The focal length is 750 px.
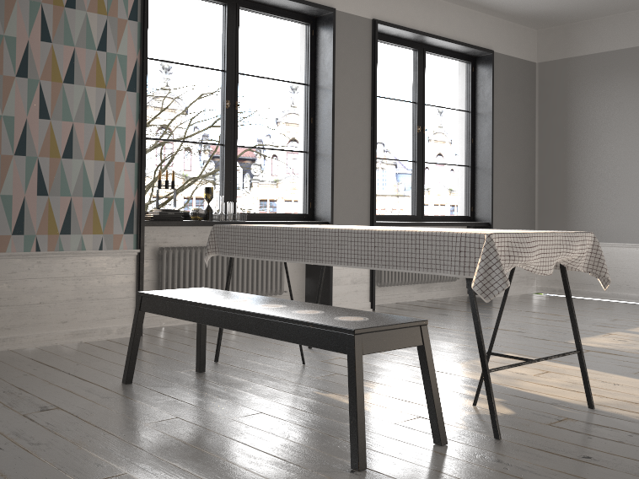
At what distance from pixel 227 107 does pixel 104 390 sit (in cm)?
287

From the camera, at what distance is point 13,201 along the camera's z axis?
4602 millimetres

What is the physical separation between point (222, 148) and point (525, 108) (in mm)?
3997

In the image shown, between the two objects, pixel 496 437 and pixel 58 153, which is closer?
pixel 496 437

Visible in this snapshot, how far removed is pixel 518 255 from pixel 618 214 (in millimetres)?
5393

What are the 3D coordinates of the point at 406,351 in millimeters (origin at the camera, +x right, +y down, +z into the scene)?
(547, 697, 4723)

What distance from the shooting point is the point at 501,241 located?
289cm

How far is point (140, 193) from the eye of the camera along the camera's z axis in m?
5.15

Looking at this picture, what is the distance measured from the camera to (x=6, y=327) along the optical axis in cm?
460

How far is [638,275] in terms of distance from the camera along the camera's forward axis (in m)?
7.63

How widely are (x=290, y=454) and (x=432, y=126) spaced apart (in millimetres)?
53688

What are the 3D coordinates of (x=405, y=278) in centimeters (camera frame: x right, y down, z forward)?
(84, 38, 734)

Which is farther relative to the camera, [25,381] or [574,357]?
[574,357]

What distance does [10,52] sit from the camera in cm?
455

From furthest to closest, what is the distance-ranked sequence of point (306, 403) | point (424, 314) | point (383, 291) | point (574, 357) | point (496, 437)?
point (383, 291)
point (424, 314)
point (574, 357)
point (306, 403)
point (496, 437)

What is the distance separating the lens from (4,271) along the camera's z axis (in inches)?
180

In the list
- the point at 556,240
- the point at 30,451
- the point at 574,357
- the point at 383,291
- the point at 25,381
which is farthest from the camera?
the point at 383,291

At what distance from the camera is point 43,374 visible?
3.94 meters

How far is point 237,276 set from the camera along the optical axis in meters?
6.01

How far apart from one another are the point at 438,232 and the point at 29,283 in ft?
9.36

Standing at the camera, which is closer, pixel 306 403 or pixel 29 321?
pixel 306 403

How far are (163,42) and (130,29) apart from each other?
36.6m

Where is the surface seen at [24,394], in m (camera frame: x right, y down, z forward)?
(-1.37, 0.71, 3.50)
